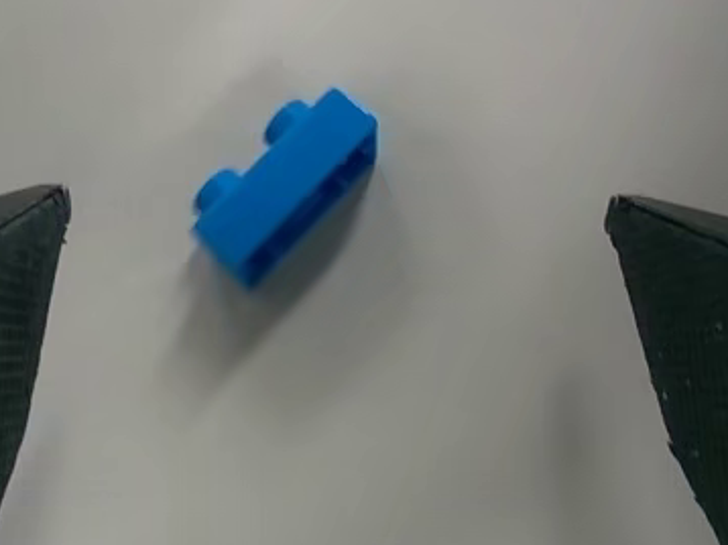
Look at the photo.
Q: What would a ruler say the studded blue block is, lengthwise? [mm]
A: 34mm
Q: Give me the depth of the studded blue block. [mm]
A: 128mm
